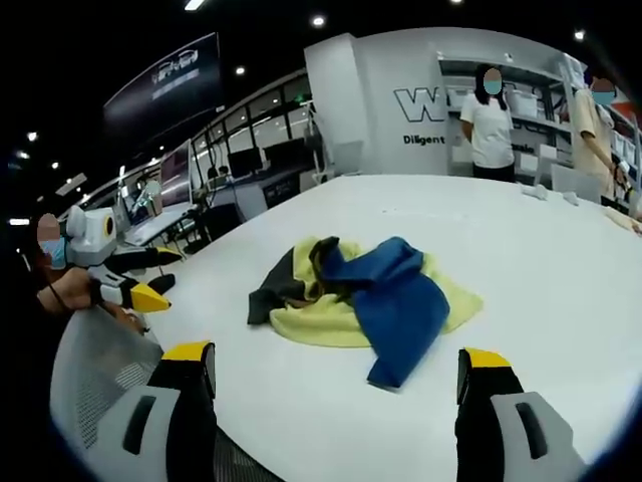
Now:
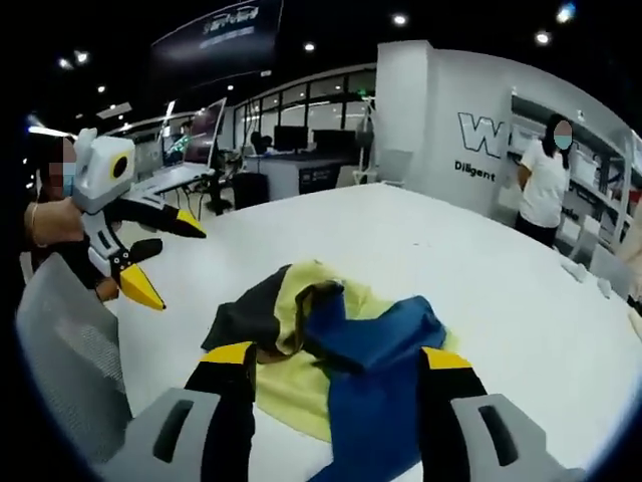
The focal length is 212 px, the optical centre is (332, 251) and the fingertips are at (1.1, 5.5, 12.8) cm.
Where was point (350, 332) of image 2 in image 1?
[353, 265]
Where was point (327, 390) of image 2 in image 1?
[353, 310]
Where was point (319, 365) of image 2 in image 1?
[341, 300]
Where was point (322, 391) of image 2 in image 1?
[350, 311]
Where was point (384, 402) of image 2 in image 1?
[398, 304]
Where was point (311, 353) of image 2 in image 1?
[332, 293]
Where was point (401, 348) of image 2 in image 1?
[393, 266]
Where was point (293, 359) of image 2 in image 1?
[321, 300]
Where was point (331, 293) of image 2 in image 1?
[331, 245]
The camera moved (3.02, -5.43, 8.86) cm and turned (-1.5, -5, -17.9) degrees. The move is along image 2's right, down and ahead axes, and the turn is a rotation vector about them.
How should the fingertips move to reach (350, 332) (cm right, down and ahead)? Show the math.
Same point in image 1: (353, 265)
Lens distortion: too large to triangulate
Depth ≈ 19.7 cm
Right of the camera ≈ 1.8 cm
Down from the camera ≈ 7.9 cm
Offset = (right, down, depth) − fingertips = (1.8, 7.9, 19.7) − (1.1, 5.5, 12.8) = (0.7, 2.4, 6.9) cm
Between the fingers? no
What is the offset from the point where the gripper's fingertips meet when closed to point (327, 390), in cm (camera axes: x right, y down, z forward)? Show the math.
Same point in image 1: (353, 310)
Lens distortion: too large to triangulate
Depth ≈ 17.2 cm
Right of the camera ≈ -0.5 cm
Down from the camera ≈ 13.2 cm
Offset = (right, down, depth) − fingertips = (-0.5, 13.2, 17.2) − (1.1, 5.5, 12.8) = (-1.6, 7.7, 4.4) cm
Between the fingers? no
